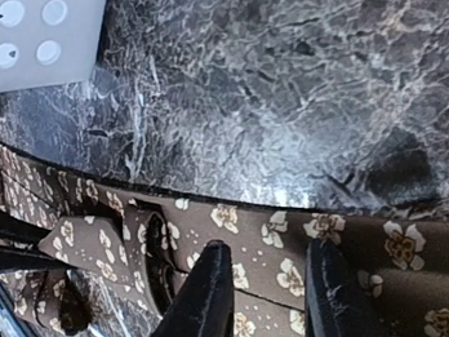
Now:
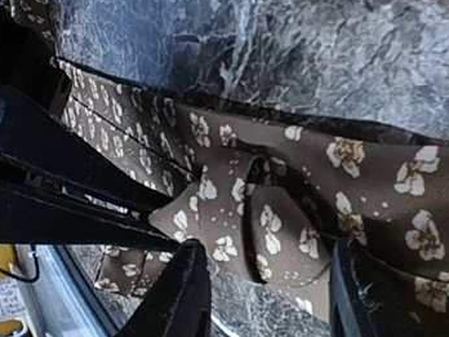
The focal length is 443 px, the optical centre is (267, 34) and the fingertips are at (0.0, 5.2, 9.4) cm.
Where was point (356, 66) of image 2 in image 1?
[220, 160]
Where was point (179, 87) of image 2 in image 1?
[97, 174]
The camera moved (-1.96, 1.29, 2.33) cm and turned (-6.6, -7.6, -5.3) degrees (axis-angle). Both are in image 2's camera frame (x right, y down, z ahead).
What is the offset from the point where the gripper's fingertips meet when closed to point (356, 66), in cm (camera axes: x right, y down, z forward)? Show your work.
Same point in image 1: (220, 160)
Lens distortion: small
With the camera's turn undone = (220, 160) rotated by (6.6, 7.6, 5.3) degrees = (271, 104)
Shift in x = 271 - 356 = -85 px
Pixels from centre = 271 - 267 = 4 px
Depth = (focal length * move right - pixels from centre * move ahead) / shift = (443 * (-1.96) - 4 * 2.33) / (-85) = (-868.28 - 9.32) / (-85) = -877.6 / (-85) = 10.3 cm
Right of the camera = (x - centre x) * depth / focal length = (356 - 267) * 10.3 / 443 = 2.1 cm
Down from the camera = (y - centre y) * depth / focal length = (66 - 34) * 10.3 / 443 = 0.7 cm
Offset = (right, down, depth) - fingertips = (2.1, 0.7, 10.3) - (0.0, 5.2, 9.4) = (2.1, -4.5, 0.9) cm
If I closed now, would that point be between the fingertips? no
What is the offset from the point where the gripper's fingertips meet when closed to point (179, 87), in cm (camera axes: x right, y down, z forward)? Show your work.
Same point in image 1: (97, 174)
Lens distortion: too large to triangulate
Estimated depth ≈ 16.0 cm
Right of the camera = (x - centre x) * depth / focal length = (179 - 267) * 16.0 / 443 = -3.2 cm
Down from the camera = (y - centre y) * depth / focal length = (87 - 34) * 16.0 / 443 = 1.9 cm
Offset = (right, down, depth) - fingertips = (-3.2, 1.9, 16.0) - (0.0, 5.2, 9.4) = (-3.2, -3.3, 6.6) cm
If I closed now, would that point be between the fingertips? no
